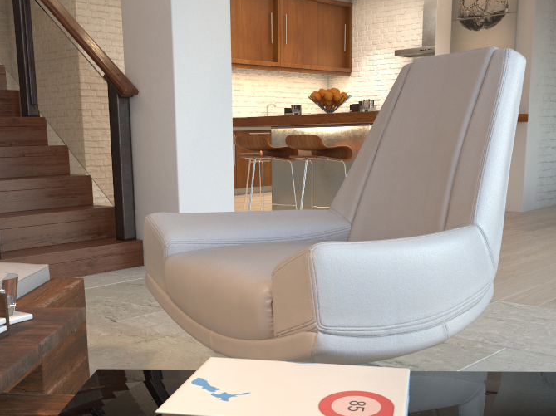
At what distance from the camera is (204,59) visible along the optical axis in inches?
166

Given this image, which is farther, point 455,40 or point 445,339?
point 455,40

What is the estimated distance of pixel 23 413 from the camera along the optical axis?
1.18m

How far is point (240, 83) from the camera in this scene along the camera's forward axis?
1052 cm

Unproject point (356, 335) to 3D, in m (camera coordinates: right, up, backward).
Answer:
(0.17, -0.28, -1.57)

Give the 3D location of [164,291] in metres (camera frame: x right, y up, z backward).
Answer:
(-0.35, -0.26, -2.22)

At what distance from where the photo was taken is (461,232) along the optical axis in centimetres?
187

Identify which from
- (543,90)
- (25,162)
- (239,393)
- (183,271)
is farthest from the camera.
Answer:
(543,90)

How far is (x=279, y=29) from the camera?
10399 millimetres

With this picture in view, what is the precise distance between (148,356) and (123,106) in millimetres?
2155

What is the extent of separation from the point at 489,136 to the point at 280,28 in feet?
28.4

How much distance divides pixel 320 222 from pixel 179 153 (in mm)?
1853

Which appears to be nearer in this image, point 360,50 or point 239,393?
point 239,393

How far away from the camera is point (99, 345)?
2.67 m

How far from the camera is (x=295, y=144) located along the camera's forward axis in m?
5.58

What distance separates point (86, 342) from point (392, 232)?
3.29ft

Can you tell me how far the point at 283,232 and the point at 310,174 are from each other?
12.5ft

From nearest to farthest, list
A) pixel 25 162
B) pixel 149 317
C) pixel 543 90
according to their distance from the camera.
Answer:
pixel 149 317, pixel 25 162, pixel 543 90

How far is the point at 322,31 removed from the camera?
36.8 ft

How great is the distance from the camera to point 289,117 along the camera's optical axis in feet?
18.9

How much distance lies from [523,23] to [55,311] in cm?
644

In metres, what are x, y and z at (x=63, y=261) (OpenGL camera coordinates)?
(-1.19, -0.30, -3.97)

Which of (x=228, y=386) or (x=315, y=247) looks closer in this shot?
(x=228, y=386)
